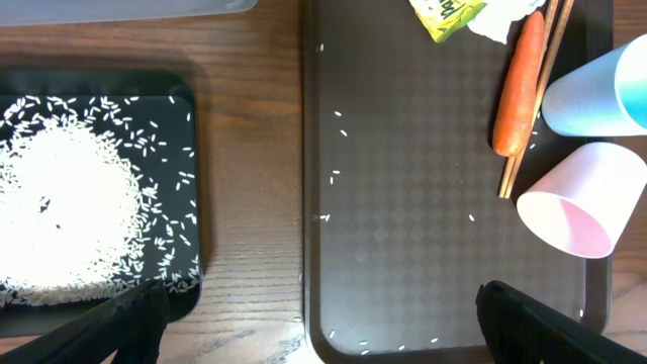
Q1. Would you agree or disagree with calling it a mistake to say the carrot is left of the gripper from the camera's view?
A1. agree

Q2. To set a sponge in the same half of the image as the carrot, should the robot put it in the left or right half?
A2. right

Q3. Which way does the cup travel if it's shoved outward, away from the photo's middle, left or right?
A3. right

